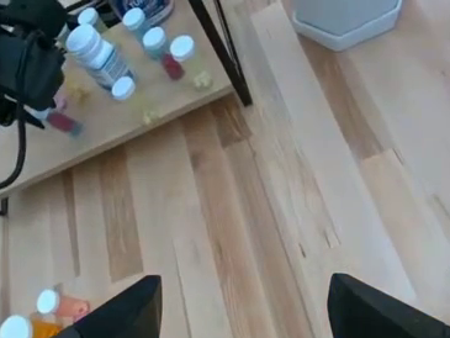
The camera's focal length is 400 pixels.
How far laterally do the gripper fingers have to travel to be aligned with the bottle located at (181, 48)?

left by 42 millimetres

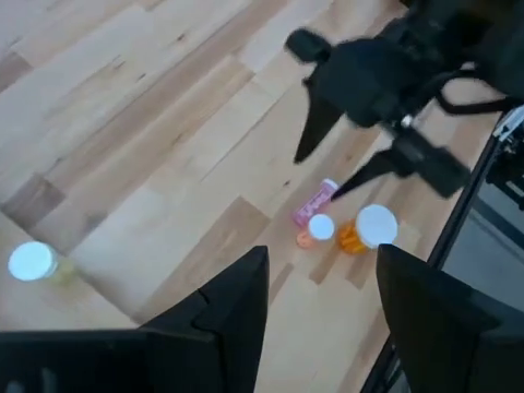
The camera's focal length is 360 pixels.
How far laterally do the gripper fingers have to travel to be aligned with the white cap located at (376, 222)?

right by 77 millimetres

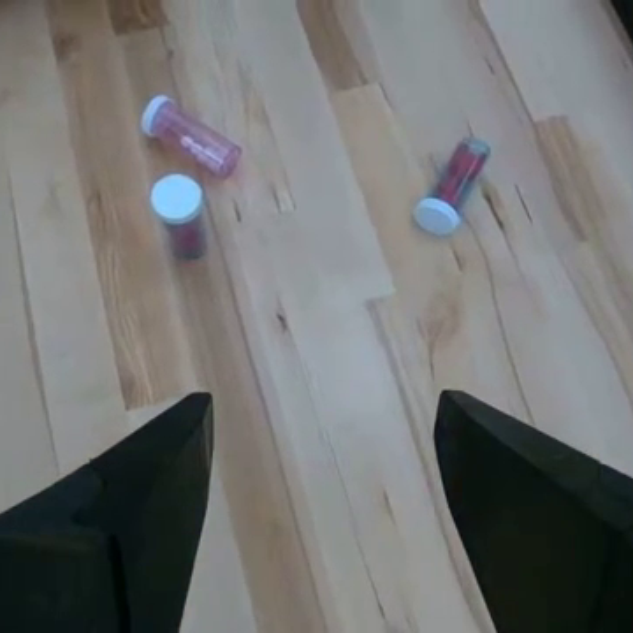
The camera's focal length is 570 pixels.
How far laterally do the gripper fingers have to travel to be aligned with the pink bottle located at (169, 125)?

left by 78 millimetres

